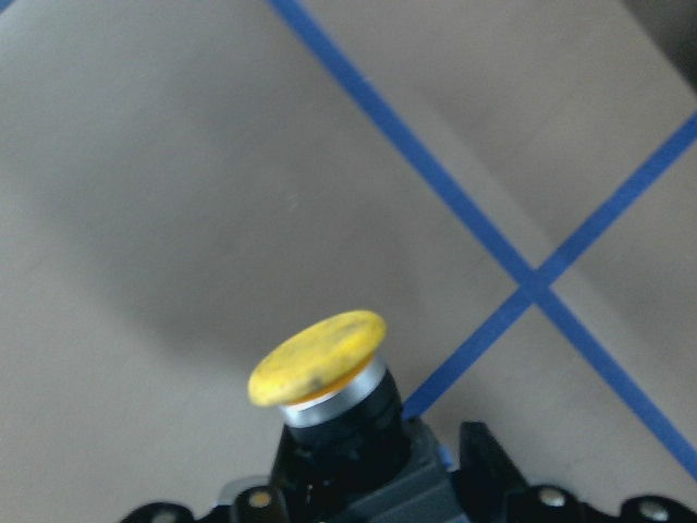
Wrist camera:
**How far apart, point to point, are pixel <379, 182> and pixel <61, 287>? [millimetres]**
139

**pixel <9, 239> further than 100 mm from cam**
yes

**What's the spatial distance between pixel <631, 331> and pixel <268, 272>? [millimetres]**
168

**Say the depth of pixel <61, 287>. [millimetres]**
207

**Tell me the distance from the camera to pixel <43, 478>. [millimetres]**
210

